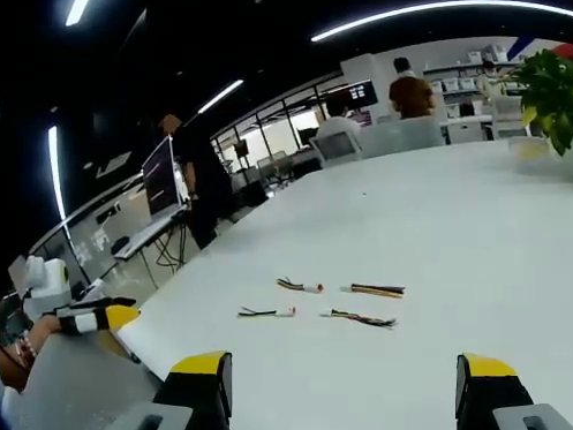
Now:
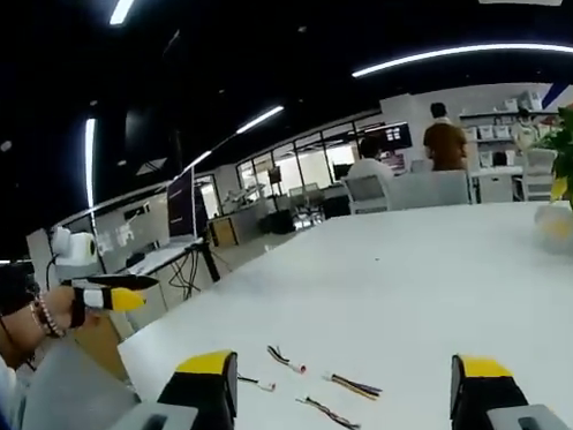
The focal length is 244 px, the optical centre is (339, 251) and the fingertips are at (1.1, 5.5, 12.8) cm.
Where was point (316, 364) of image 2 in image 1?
[331, 281]
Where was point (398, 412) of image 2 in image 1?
[427, 303]
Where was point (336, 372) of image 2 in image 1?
[354, 283]
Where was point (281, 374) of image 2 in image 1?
[299, 298]
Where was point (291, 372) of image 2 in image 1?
[308, 294]
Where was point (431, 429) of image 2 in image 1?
[465, 318]
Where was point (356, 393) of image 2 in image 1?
[380, 295]
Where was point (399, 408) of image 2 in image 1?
[428, 301]
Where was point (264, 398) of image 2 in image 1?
[285, 323]
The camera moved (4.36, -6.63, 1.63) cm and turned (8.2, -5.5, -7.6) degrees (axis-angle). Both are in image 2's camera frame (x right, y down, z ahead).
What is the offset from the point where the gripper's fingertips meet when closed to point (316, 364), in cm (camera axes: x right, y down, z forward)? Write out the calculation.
Match in image 1: (331, 281)
Lens distortion: too large to triangulate
Depth ~ 31.1 cm
Right of the camera ~ -3.1 cm
Down from the camera ~ 15.8 cm
From the fingertips = (right, down, depth) - fingertips = (-3.1, 15.8, 31.1) - (1.1, 5.5, 12.8) = (-4.2, 10.3, 18.3) cm
Between the fingers? no
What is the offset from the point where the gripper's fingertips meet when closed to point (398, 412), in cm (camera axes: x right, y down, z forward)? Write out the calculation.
Match in image 1: (427, 303)
Lens distortion: too large to triangulate
Depth ~ 21.0 cm
Right of the camera ~ 6.2 cm
Down from the camera ~ 16.9 cm
From the fingertips = (right, down, depth) - fingertips = (6.2, 16.9, 21.0) - (1.1, 5.5, 12.8) = (5.1, 11.4, 8.2) cm
Between the fingers? no
